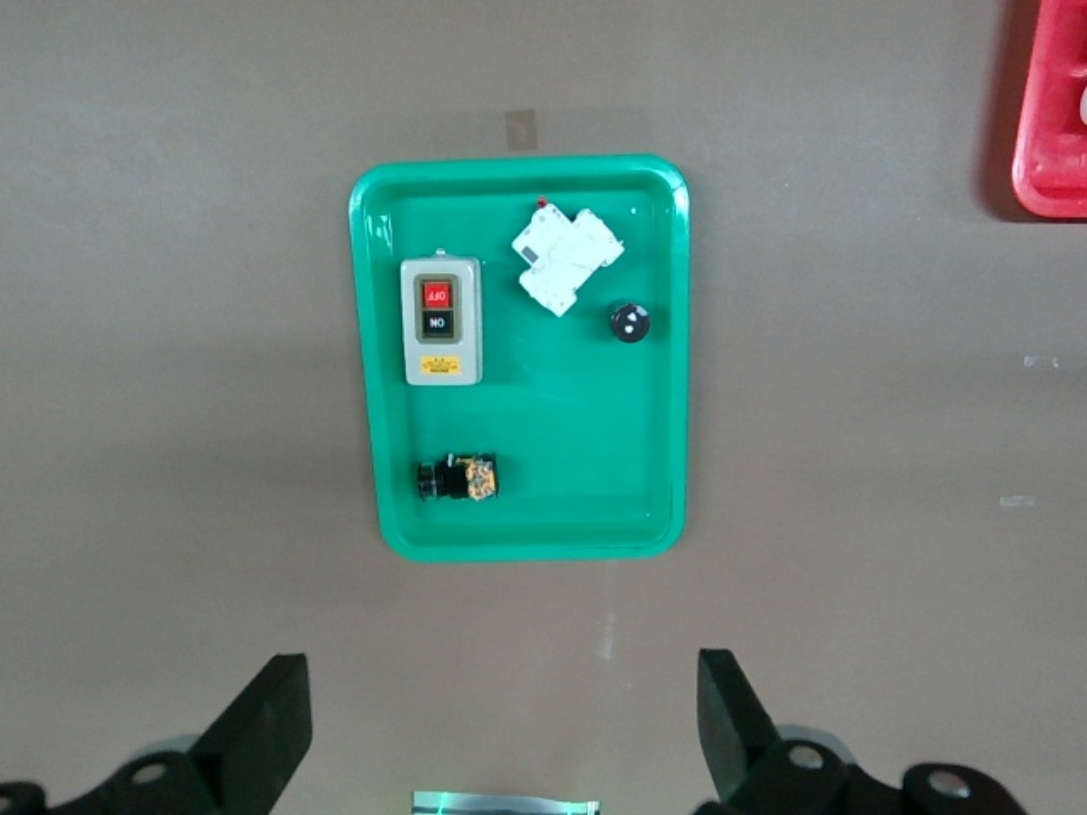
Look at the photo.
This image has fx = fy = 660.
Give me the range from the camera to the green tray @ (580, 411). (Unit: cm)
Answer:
Roughly 57.1 centimeters.
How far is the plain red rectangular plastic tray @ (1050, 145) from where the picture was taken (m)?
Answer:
About 0.508 meters from the camera.
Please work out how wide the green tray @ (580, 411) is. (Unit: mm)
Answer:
Best guess: 262 millimeters.
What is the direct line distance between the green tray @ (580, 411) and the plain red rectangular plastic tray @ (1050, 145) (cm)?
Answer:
Best guess: 42.3 centimeters.
